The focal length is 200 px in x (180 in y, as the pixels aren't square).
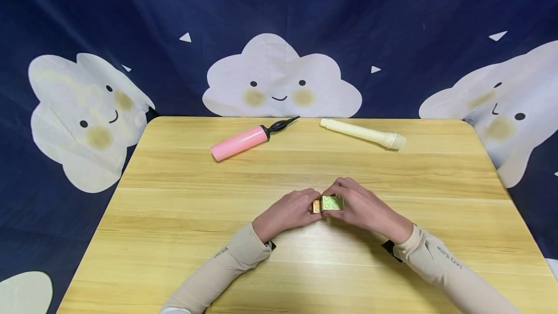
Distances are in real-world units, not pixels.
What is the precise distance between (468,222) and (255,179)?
0.511 m

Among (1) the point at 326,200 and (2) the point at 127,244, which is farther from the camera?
(2) the point at 127,244

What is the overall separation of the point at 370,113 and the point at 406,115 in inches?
4.34

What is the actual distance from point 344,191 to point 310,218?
0.100 m

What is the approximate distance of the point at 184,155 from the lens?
577 mm

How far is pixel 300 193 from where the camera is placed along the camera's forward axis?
0.427m

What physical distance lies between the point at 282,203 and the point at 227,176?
20.4 cm

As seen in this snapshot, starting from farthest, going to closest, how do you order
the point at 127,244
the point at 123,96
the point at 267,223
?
1. the point at 123,96
2. the point at 127,244
3. the point at 267,223

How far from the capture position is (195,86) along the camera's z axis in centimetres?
55.4

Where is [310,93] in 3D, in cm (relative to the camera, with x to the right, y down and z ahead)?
(8.3, -20.0, 58.2)

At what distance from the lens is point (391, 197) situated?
0.509 m

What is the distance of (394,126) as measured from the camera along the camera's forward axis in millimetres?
612

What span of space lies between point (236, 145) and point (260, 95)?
0.579ft

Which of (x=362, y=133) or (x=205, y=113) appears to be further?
(x=205, y=113)

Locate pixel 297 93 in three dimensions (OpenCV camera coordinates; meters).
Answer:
(0.047, -0.200, 0.581)

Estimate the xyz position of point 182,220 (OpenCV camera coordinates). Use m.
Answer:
(-0.243, 0.175, 0.502)

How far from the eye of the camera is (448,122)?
0.611 m

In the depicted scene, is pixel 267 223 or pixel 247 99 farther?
pixel 247 99

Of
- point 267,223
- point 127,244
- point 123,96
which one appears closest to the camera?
point 267,223

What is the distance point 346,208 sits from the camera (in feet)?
1.235

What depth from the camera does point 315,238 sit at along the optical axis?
0.464 metres

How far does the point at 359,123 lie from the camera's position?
632mm

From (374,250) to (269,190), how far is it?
11.09 inches
